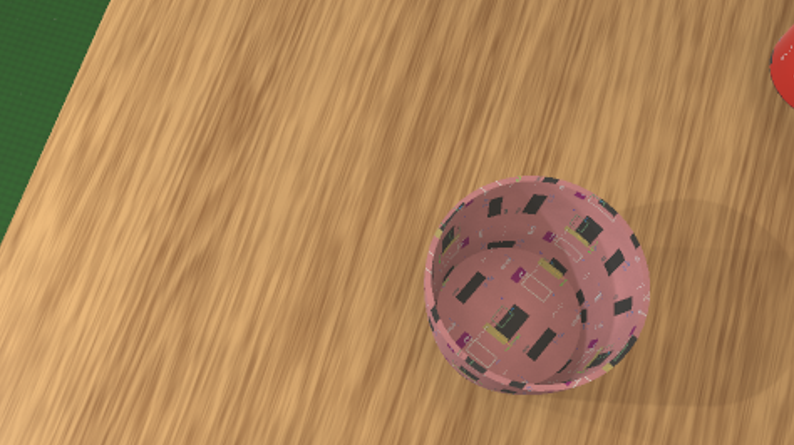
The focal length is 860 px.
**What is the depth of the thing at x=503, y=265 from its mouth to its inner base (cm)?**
8.1

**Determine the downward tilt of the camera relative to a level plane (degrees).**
69

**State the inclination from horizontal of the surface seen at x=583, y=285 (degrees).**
79

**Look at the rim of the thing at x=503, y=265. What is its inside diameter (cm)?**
11.7

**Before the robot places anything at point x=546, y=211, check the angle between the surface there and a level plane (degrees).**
82

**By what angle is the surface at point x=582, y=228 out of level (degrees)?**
82

